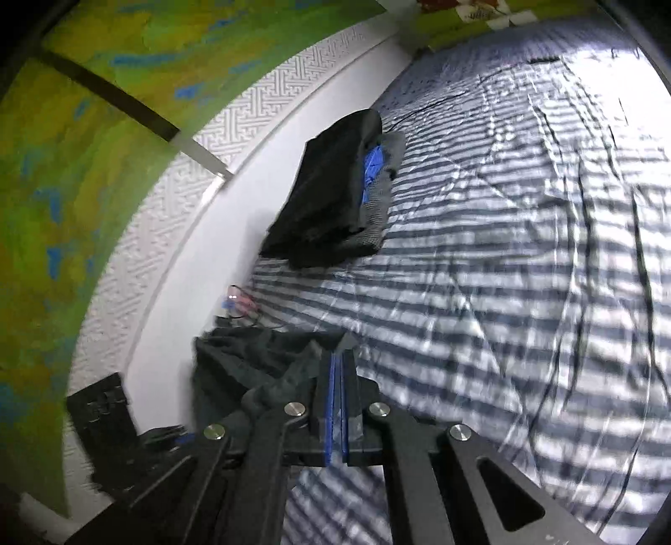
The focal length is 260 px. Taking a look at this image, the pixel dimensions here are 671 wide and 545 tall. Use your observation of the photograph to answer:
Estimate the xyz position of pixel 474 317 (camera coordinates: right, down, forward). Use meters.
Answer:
(0.107, 0.023, 0.180)

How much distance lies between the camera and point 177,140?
0.487m

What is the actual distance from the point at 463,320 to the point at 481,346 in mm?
27

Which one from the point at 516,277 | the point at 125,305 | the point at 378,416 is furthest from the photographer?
the point at 125,305

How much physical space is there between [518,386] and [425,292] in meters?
0.123

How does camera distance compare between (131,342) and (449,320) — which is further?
(131,342)

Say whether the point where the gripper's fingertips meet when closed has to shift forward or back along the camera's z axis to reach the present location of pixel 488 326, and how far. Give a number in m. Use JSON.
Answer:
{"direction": "forward", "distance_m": 0.039}

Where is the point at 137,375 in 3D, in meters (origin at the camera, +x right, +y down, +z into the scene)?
(-0.548, 0.241, 0.524)

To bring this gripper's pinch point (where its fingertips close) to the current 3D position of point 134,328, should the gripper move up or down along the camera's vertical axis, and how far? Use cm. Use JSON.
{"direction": "down", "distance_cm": 6.8}

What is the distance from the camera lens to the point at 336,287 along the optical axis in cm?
34.2

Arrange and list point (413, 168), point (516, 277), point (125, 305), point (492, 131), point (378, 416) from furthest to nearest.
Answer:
point (125, 305), point (413, 168), point (492, 131), point (516, 277), point (378, 416)

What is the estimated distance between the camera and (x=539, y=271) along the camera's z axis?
0.485 ft

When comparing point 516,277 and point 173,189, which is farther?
point 173,189

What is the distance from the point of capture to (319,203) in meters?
0.321

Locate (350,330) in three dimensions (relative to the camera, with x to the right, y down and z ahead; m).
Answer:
(0.015, 0.047, 0.279)

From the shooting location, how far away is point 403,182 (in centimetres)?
35.0

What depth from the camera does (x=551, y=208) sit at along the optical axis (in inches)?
6.08

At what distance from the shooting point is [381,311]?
0.854ft

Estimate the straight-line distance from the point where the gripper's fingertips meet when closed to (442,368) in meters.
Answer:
0.099

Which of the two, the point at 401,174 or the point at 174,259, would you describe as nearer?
the point at 401,174

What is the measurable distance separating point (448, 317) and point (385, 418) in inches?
5.87

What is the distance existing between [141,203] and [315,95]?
62.8 cm

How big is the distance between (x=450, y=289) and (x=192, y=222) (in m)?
0.611

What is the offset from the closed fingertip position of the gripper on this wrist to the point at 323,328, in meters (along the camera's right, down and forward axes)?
(-0.017, 0.014, 0.188)

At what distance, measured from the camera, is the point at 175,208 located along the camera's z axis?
21.08 inches

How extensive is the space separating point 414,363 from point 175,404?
0.734 metres

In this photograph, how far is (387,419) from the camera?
72 millimetres
